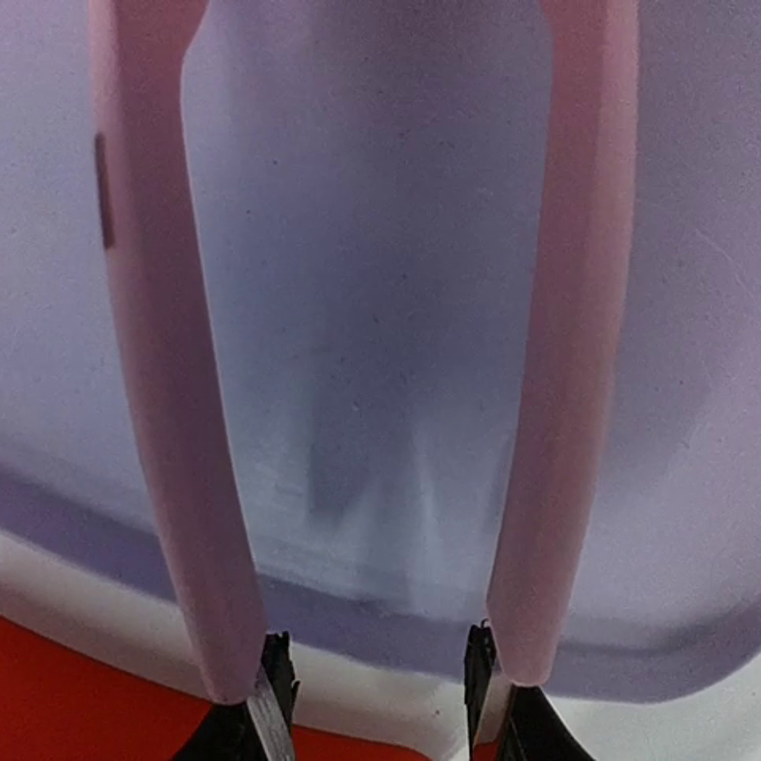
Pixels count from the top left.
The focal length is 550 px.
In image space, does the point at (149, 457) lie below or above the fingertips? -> above
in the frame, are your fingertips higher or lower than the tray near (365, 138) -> lower
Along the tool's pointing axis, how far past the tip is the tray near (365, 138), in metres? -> 0.034 metres
